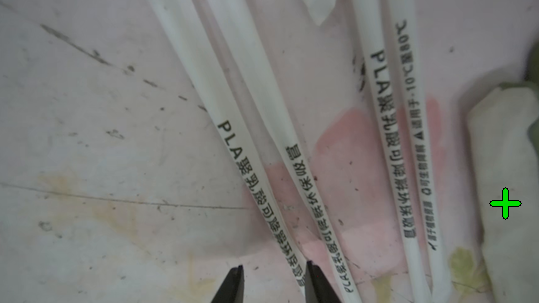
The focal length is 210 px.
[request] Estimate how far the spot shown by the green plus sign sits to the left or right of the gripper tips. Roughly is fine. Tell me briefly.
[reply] Just about 12 cm right.
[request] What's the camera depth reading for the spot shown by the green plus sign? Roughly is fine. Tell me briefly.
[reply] Around 11 cm.
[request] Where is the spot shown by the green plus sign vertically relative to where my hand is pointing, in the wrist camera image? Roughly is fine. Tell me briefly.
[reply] About 2 cm up.
